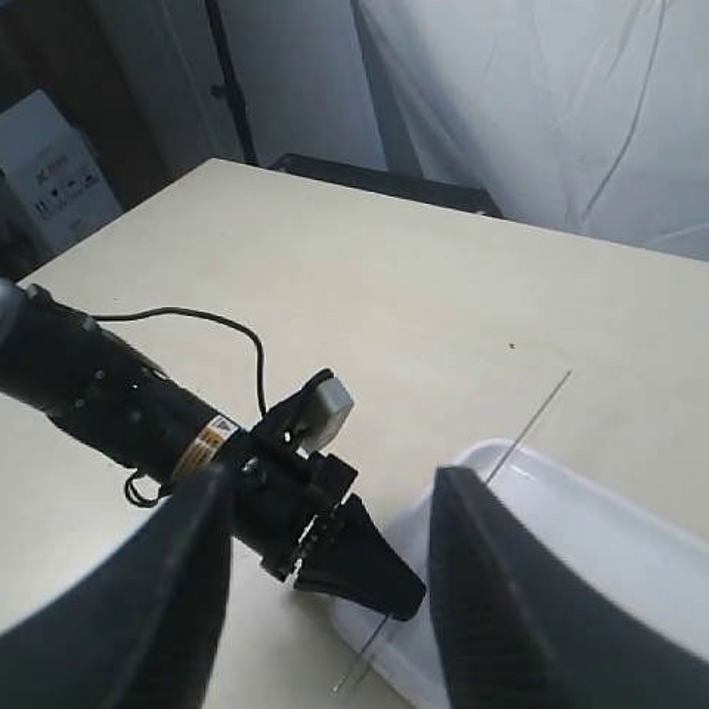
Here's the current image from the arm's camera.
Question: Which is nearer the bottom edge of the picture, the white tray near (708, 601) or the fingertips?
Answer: the white tray near (708, 601)

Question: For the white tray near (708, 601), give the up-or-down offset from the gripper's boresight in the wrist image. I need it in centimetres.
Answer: down: 24.0

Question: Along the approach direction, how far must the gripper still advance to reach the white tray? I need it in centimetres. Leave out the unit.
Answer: 25.1

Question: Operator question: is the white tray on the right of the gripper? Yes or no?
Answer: yes

